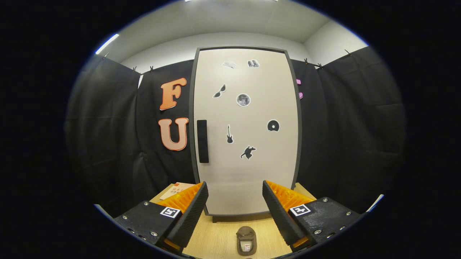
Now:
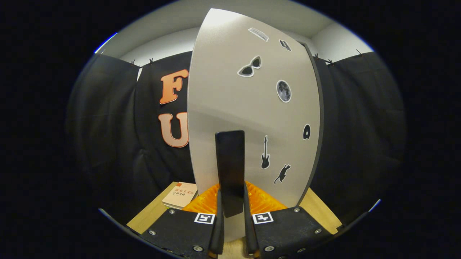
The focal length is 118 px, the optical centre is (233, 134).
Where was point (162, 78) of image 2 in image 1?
[162, 86]
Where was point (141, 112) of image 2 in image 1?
[143, 117]
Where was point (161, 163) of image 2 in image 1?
[160, 163]
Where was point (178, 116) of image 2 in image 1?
[176, 121]
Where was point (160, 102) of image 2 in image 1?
[160, 108]
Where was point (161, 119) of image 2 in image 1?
[161, 124]
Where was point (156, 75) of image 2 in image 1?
[156, 82]
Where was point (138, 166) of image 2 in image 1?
[139, 166]
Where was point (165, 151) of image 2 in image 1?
[163, 154]
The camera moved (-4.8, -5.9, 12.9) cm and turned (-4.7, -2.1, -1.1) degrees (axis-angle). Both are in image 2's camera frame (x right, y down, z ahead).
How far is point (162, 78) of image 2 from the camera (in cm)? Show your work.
In image 1: (162, 86)
Lens distortion: too large to triangulate
Depth by eye ≈ 74.6 cm
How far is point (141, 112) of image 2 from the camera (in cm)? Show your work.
In image 1: (143, 117)
Lens distortion: too large to triangulate
Depth by eye ≈ 76.4 cm
